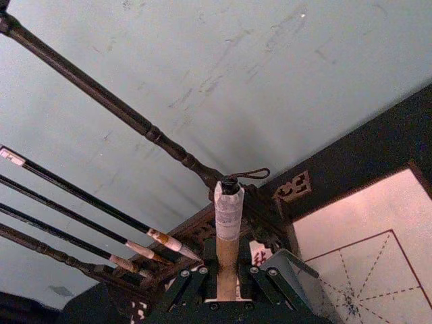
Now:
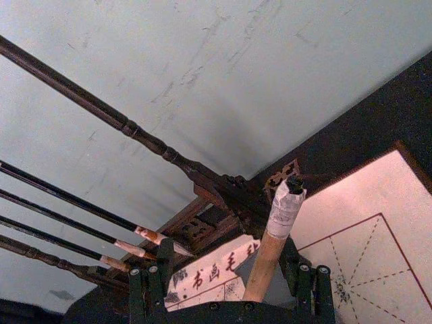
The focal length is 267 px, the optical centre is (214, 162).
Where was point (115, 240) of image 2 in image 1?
[126, 241]
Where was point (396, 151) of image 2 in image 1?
[408, 170]
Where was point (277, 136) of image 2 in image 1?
[288, 146]
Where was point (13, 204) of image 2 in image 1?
[23, 198]
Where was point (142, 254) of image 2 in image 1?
[151, 256]
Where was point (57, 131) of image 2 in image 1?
[74, 129]
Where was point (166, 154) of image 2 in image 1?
[186, 160]
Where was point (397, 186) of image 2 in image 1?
[408, 204]
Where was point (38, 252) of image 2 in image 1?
[48, 247]
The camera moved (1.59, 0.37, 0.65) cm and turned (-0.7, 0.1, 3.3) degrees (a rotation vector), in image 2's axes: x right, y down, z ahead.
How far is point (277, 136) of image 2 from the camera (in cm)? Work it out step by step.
Same point in image 1: (288, 146)
Lens distortion: small
Without the rotation = (288, 146) rotated by (0.7, -0.1, -3.3) degrees = (286, 139)
Shift in x = 286 - 277 = 9 px, too small to triangulate
Depth by eye ≈ 36.2 cm
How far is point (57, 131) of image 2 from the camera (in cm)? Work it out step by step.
Same point in image 1: (74, 129)
Lens distortion: small
Without the rotation = (74, 129) rotated by (0.7, -0.1, -3.3) degrees = (71, 134)
Shift in x = 71 - 57 = 14 px
Pixels from centre = 71 - 214 = -143 px
Depth = (focal length × move right - pixels from centre × move ahead) / shift = (267 × 1.59 - (-143) × 0.65) / 14 = (424.53 - (-92.95)) / 14 = 517.48 / 14 = 37.0 cm
